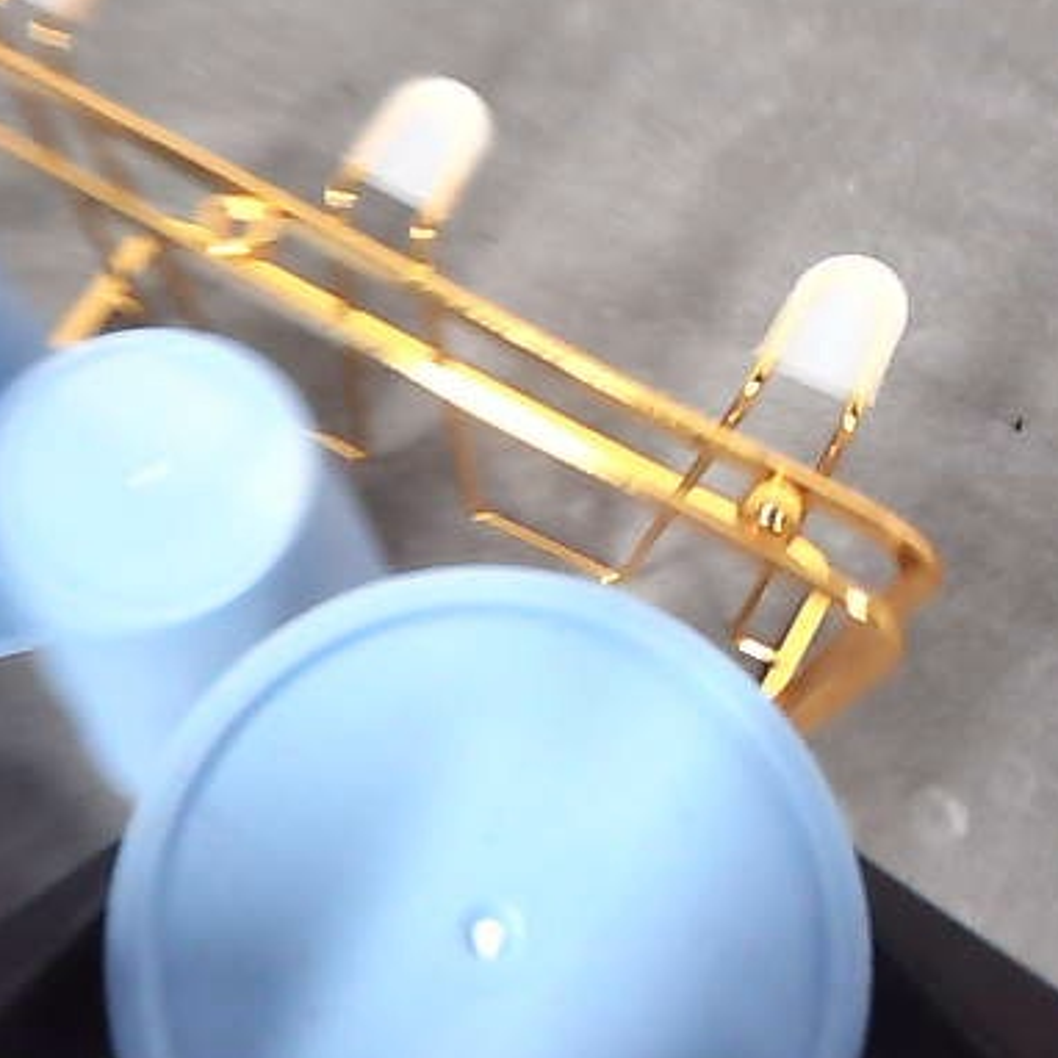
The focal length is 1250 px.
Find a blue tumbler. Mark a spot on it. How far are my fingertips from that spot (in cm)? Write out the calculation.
Where the fingertips would meet: pixel (464, 880), depth: about 12.3 cm
Blue tumbler: pixel (491, 929), depth: about 9.2 cm
Ahead = object depth - fingertip depth = 9.2 - 12.3 = -3.1 cm
Right of the fingertips: about 0.2 cm
Down from the fingertips: about -0.4 cm
Total distance = sqrt(ahead^2 + right^2 + down^2) = sqrt((-3.1)^2 + 0.2^2 + (-0.4)^2) = 3.1 cm
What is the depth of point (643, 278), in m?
0.366
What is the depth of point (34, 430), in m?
0.209
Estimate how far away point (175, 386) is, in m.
0.212
